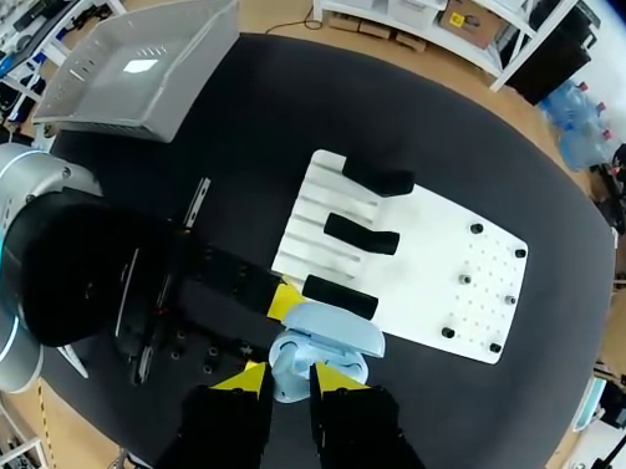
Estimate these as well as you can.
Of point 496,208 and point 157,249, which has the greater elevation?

Point 157,249

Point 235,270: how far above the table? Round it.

Roughly 5 inches

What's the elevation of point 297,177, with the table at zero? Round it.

Roughly 0 inches

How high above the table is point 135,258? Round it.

Roughly 6 inches

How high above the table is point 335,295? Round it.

Roughly 1 inch

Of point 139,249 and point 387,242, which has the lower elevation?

Point 387,242

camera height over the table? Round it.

Roughly 10 inches

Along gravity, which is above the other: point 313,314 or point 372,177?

Point 313,314

